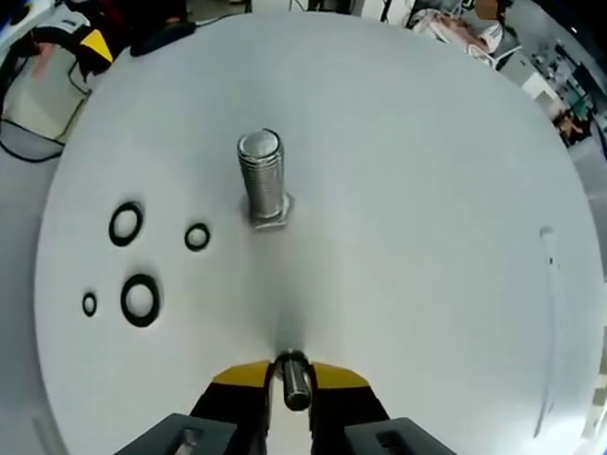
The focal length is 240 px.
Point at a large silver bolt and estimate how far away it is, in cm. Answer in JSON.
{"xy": [261, 148], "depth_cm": 8.5}
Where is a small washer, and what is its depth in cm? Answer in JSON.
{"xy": [119, 240], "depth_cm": 14.5}
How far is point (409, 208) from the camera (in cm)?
15.3
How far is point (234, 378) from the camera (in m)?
0.085
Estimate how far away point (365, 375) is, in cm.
12.9
